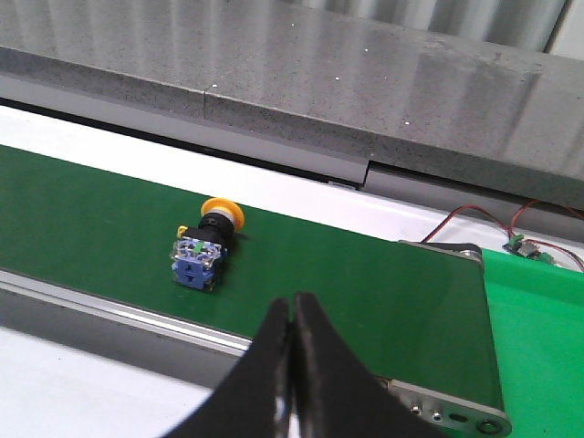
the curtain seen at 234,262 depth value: Curtain not found
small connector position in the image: 520,239
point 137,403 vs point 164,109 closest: Point 137,403
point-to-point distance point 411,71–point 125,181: 53.4 cm
